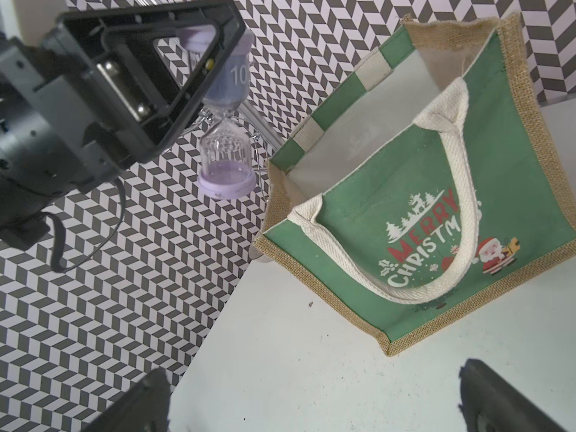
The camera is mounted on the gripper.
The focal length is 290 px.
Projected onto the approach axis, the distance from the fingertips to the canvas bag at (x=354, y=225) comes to 15 centimetres.
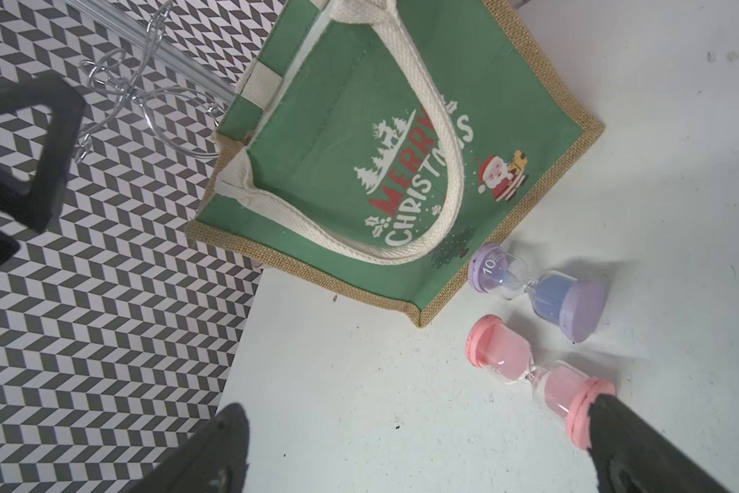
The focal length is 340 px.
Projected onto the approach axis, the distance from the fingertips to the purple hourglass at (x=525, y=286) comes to 18 centimetres.
